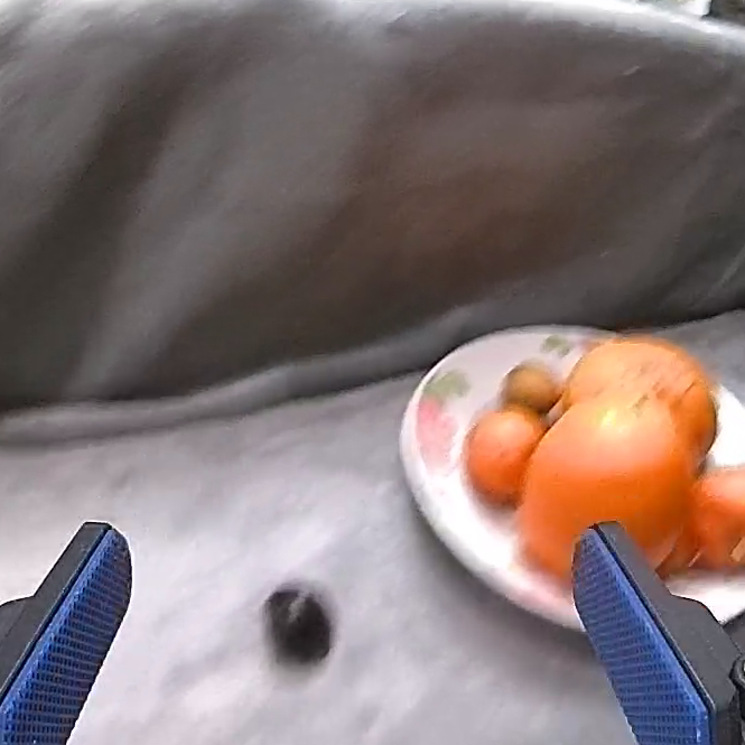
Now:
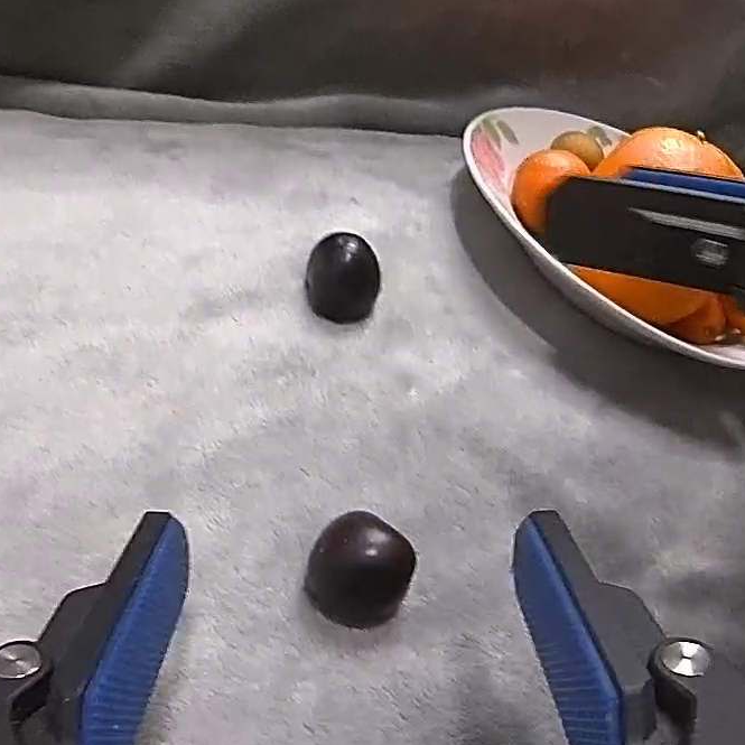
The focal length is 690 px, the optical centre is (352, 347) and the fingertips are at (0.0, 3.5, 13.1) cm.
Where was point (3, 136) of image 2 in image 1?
out of view
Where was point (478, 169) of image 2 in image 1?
[425, 459]
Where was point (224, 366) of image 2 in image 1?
[200, 738]
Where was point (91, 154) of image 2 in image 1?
[52, 506]
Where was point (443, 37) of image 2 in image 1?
[376, 289]
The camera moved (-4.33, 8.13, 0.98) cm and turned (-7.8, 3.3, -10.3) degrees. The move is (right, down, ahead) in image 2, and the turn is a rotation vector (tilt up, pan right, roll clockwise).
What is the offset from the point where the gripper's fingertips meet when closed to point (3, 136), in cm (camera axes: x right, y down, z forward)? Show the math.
Same point in image 1: out of view, so can't triangulate
Estimated depth ~ 24.7 cm
Right of the camera ~ -14.2 cm
Down from the camera ~ -8.6 cm
From the fingertips = (right, down, depth) - fingertips = (-14.2, -8.6, 24.7) - (0.0, 3.5, 13.1) = (-14.2, -12.1, 11.6) cm
Between the fingers? no
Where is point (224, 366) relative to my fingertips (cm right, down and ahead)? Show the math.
Same point in image 1: (200, 738)
Lens distortion: too large to triangulate
Estimated depth ~ 19.5 cm
Right of the camera = (x - centre x) * depth / focal length = (224 - 352) * 19.5 / 690 = -3.6 cm
Down from the camera = (y - centre y) * depth / focal length = (366 - 347) * 19.5 / 690 = 0.5 cm
From the fingertips = (right, down, depth) - fingertips = (-3.6, 0.5, 19.5) - (0.0, 3.5, 13.1) = (-3.6, -3.0, 6.4) cm
Between the fingers? no
